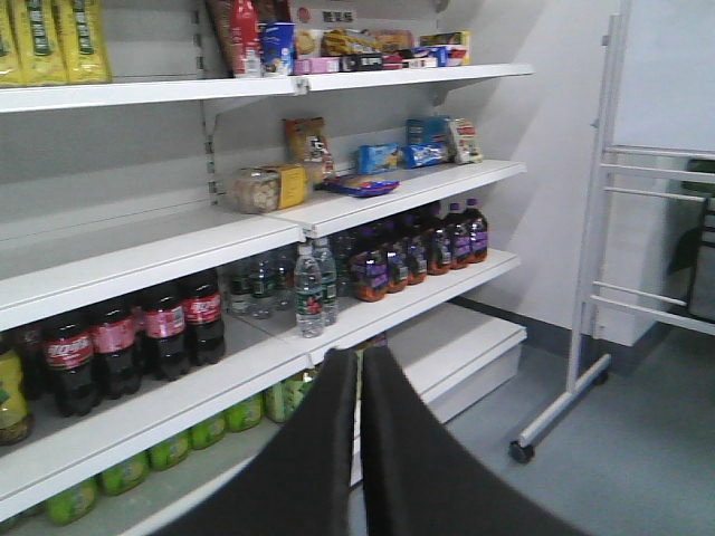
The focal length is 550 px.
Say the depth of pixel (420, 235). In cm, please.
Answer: 155.9
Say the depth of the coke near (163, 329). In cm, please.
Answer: 110.3
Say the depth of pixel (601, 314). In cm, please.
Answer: 186.6
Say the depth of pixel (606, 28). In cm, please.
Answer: 160.8
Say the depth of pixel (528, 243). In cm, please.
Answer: 197.6
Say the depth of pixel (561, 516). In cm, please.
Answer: 131.7
